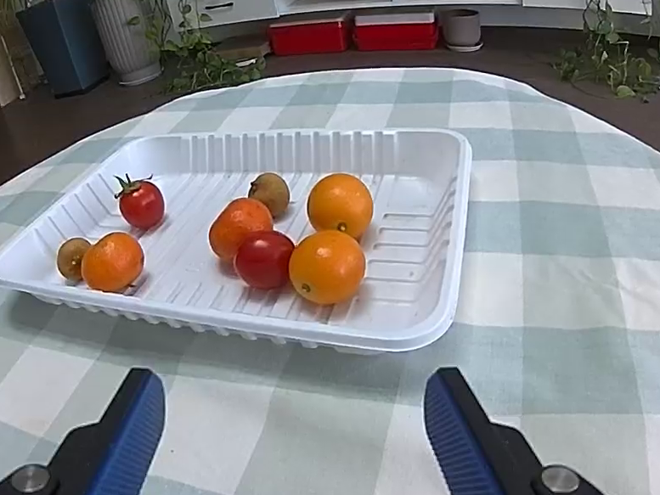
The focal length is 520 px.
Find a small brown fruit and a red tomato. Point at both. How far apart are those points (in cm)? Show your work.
Small brown fruit: pixel (269, 189), depth ~ 31.8 cm
Red tomato: pixel (264, 255), depth ~ 25.5 cm
Gap across the image ~ 3.9 cm
Depth gap = 31.8 - 25.5 = 6.3 cm
Distance = sqrt(gap across the image**2 + depth gap**2) = sqrt(3.9**2 + 6.3**2) = 7.4 cm
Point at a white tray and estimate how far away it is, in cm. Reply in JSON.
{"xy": [415, 174], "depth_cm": 33.6}
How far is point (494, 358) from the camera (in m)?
0.21
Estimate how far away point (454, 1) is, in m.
1.92
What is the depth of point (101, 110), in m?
2.31
